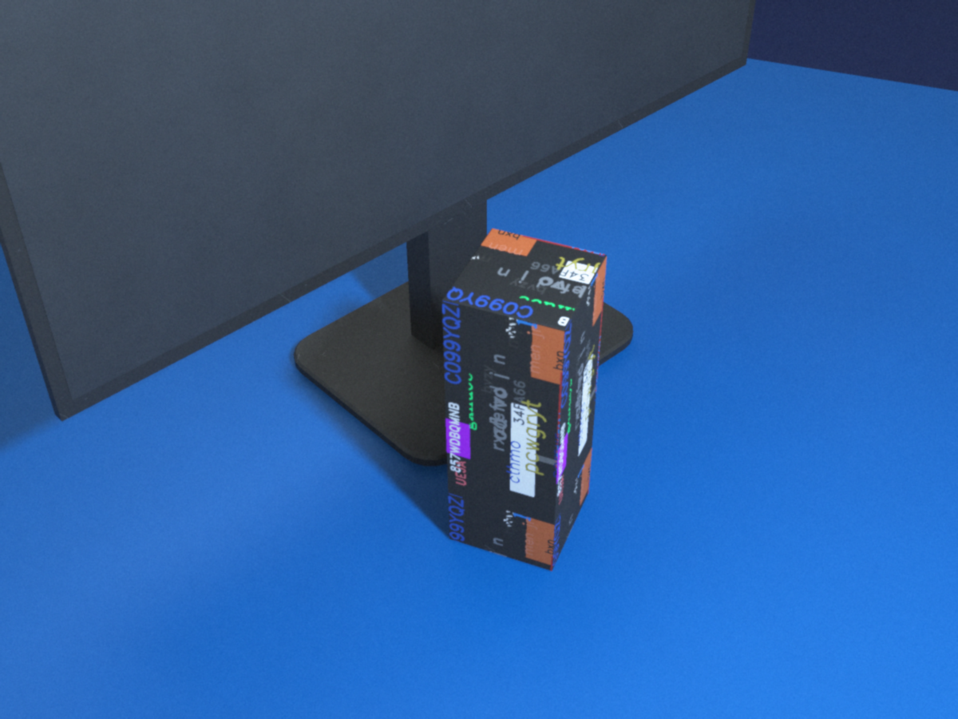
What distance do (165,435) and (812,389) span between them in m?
0.465

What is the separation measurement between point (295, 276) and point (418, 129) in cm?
12.1

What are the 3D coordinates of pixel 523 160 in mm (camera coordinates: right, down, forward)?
(31, -140, 865)

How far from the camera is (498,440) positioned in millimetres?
715

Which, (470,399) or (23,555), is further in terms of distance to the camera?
(23,555)

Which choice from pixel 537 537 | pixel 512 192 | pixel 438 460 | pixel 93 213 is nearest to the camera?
pixel 93 213

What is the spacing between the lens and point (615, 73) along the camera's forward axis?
0.889 meters

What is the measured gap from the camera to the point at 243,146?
0.686 m

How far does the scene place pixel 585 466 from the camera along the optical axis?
0.788 metres

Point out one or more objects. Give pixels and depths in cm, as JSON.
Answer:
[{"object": "monitor", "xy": [302, 168], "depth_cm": 72.5}]

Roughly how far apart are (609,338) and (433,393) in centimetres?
14.4

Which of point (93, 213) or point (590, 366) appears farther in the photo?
point (590, 366)

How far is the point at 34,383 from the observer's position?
0.908 m

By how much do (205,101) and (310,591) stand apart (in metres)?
0.302

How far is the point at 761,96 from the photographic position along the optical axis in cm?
122.3

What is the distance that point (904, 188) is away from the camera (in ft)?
3.595

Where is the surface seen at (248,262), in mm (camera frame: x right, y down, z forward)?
(-137, -58, 732)

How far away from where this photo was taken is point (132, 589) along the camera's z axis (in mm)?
763
